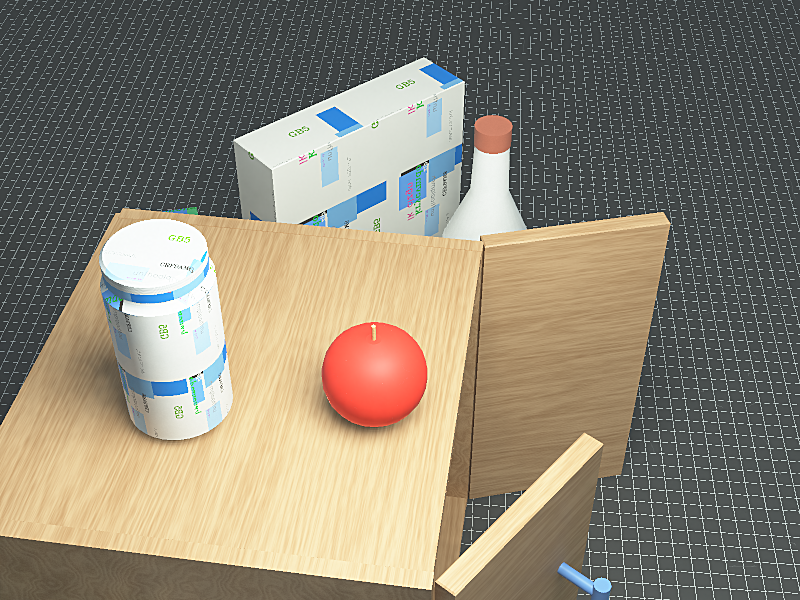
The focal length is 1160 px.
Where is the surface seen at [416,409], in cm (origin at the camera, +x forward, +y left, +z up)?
(70.8, -1.0, -6.7)

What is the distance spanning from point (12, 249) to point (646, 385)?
0.699 m

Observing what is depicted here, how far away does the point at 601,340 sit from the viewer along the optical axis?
3.002 ft

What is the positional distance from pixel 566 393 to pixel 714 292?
0.349 m

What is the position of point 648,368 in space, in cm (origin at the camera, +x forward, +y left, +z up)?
(114.1, -24.5, -6.8)

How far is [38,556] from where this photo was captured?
2.119 feet

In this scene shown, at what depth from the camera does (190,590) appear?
2.120ft

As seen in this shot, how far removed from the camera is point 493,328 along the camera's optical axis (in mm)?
882

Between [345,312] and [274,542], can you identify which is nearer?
[274,542]

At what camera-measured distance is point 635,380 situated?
955 mm

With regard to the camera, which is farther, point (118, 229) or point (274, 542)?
point (118, 229)

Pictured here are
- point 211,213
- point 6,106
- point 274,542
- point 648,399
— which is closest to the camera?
point 274,542

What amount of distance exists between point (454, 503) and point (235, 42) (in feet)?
2.827

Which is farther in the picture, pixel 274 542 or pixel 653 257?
pixel 653 257

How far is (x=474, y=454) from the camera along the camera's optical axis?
3.205ft

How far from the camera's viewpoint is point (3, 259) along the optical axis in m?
1.266

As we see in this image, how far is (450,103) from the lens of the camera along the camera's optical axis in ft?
3.304

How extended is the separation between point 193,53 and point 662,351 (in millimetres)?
802

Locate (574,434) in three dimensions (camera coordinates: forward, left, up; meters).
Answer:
(0.986, -0.149, -0.115)

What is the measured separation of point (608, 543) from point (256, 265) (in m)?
0.402

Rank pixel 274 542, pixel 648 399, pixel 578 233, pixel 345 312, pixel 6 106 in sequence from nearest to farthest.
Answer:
pixel 274 542 → pixel 345 312 → pixel 578 233 → pixel 648 399 → pixel 6 106

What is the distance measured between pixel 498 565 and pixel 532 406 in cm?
32.0

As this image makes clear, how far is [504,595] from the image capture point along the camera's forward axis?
2.207 feet
